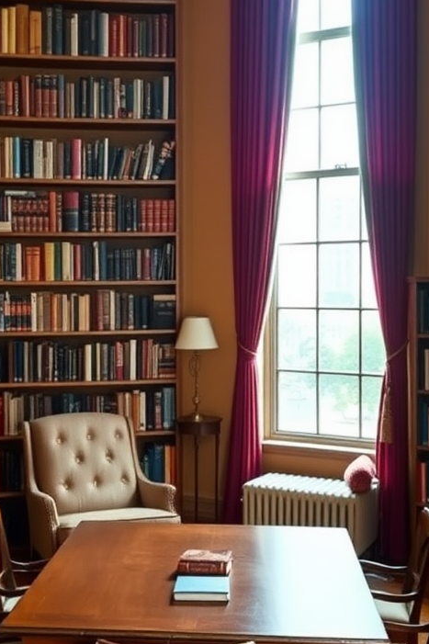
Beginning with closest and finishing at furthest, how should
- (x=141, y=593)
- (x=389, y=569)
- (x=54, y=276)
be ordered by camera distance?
1. (x=141, y=593)
2. (x=389, y=569)
3. (x=54, y=276)

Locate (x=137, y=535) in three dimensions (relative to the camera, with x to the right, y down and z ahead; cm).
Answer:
(-33, 90, 366)

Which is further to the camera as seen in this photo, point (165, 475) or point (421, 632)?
point (165, 475)

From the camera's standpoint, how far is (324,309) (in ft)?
18.2

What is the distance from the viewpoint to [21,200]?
5.24 metres

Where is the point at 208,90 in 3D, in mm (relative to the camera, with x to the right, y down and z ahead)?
(-44, -1514, 5583)

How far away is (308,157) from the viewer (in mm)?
5569

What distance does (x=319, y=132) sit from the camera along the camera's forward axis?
5530 millimetres

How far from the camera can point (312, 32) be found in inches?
216

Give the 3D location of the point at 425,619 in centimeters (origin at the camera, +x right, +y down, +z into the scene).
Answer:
(105, 148, 439)

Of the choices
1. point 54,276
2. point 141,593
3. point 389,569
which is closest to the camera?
point 141,593

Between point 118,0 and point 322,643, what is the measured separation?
13.3 feet

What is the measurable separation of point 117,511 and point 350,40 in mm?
3188

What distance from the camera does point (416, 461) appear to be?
483cm

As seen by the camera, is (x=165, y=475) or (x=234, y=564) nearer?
(x=234, y=564)

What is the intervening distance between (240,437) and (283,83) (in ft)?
7.34

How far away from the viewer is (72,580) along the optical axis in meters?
3.03

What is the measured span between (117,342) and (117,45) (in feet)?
6.12

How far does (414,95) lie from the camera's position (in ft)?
16.5

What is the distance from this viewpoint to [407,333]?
5.03 meters

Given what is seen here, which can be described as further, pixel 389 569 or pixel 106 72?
pixel 106 72

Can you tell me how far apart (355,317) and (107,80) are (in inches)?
84.7

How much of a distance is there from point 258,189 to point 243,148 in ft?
0.93
